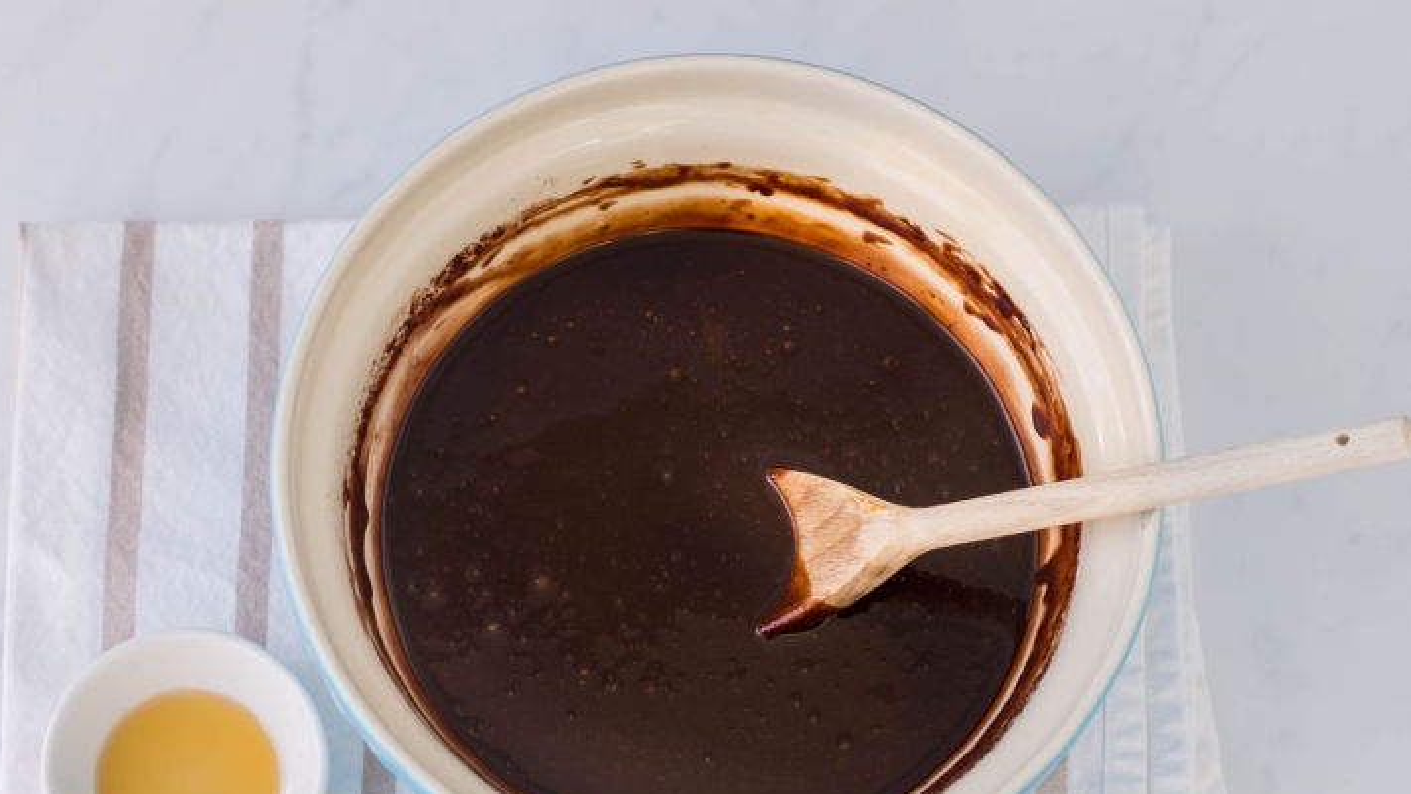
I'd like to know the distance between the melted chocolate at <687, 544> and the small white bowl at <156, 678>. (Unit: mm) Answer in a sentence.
Measured point to point, the melted chocolate at <687, 544> and the small white bowl at <156, 678> are 184mm apart.
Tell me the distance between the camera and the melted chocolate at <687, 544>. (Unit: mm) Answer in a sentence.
Along the camera's viewing axis, the melted chocolate at <687, 544> is 734mm out.
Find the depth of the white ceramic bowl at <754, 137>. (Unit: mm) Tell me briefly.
The white ceramic bowl at <754, 137> sits 725mm from the camera.
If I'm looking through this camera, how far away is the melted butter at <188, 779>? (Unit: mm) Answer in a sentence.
Relative to the camera, the melted butter at <188, 779> sits at a depth of 762mm.
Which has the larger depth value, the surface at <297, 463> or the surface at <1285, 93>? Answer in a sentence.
Looking at the surface at <297, 463> and the surface at <1285, 93>, the one further back is the surface at <1285, 93>.
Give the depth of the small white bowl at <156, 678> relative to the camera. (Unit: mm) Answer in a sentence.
Looking through the camera, the small white bowl at <156, 678> is about 759mm away.
